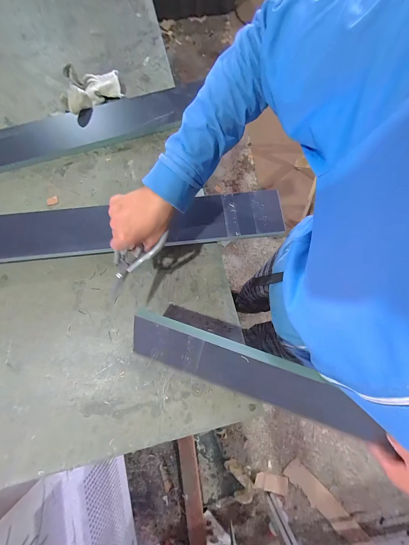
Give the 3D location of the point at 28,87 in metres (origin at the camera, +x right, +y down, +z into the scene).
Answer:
(-0.424, -0.446, 0.544)

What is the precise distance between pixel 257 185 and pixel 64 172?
4.177 ft

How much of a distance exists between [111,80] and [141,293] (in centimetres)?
49.3

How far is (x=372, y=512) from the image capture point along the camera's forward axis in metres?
1.130

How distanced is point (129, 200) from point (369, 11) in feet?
0.922

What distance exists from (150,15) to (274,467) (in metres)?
1.858

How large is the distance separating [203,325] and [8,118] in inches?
25.83

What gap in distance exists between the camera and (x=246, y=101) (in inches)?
10.81

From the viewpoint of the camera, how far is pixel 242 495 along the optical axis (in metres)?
1.124

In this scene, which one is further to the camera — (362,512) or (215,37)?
(215,37)

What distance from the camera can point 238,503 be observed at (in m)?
1.141

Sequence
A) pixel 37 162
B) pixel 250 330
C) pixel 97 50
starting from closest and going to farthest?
pixel 37 162
pixel 97 50
pixel 250 330

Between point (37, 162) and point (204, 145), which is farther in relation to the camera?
point (37, 162)

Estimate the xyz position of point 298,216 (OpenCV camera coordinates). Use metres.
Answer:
(0.590, -0.349, 1.418)

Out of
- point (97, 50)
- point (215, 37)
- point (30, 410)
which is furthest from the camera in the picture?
point (215, 37)

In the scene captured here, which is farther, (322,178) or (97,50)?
(97,50)

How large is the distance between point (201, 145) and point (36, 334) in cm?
43.4

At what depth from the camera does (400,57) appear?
15.1cm

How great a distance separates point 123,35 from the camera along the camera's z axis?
1.850 ft

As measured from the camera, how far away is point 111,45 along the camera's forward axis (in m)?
0.571

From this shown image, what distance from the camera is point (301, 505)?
113.7 centimetres

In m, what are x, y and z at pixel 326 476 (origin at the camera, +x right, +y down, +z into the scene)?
(0.638, 1.064, 1.176)

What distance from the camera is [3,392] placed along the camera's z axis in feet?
1.281
